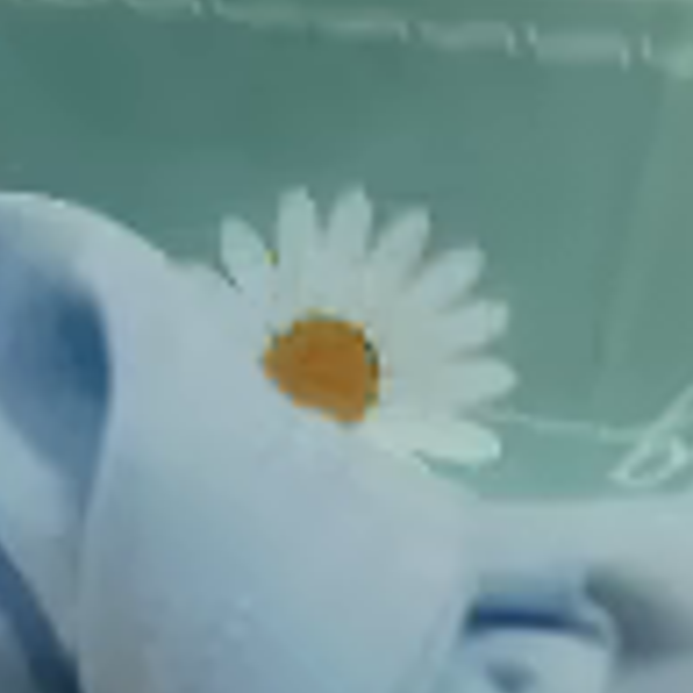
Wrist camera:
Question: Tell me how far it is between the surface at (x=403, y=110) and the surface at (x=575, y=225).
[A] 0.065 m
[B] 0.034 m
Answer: A

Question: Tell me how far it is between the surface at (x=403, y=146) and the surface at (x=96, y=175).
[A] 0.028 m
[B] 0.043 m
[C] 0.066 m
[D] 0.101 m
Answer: D

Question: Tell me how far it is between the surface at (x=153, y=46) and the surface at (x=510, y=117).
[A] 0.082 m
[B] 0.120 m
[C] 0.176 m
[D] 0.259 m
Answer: B

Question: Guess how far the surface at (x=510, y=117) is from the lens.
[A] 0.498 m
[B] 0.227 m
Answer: A

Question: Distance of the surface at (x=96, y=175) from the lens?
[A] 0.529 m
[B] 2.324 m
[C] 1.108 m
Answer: A

